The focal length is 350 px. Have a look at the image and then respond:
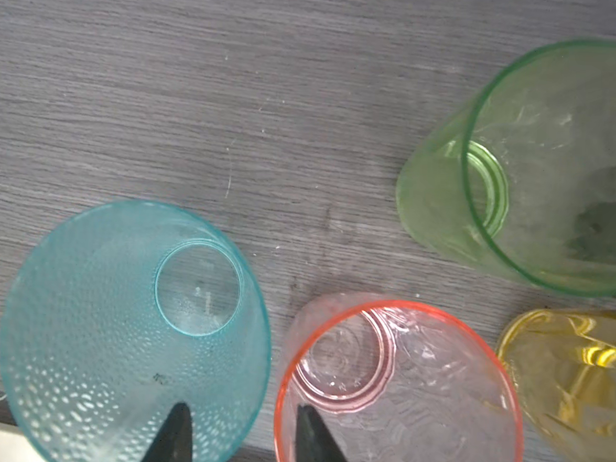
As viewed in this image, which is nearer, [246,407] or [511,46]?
[246,407]

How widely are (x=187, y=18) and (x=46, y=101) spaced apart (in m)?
0.101

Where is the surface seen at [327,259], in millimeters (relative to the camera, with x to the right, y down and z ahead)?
(10, 16, 217)

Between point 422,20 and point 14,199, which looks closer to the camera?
point 14,199

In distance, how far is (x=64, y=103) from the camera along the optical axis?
0.196 m

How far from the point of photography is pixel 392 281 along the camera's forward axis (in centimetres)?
22.1

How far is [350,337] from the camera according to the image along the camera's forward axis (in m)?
0.217

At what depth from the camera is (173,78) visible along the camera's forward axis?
20.6 cm

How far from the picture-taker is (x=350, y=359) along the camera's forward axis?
21.7cm

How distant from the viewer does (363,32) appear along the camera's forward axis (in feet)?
0.729

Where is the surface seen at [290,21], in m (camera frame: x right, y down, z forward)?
(-0.012, -0.121, 0.216)

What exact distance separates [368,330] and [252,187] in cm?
10.5

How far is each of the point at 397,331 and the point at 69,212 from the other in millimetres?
208

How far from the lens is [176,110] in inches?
8.10

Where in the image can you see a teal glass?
[134, 339]

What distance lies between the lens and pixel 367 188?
221 millimetres

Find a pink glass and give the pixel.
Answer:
(396, 411)

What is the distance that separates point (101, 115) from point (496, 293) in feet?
0.849

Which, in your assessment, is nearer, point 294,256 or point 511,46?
point 294,256
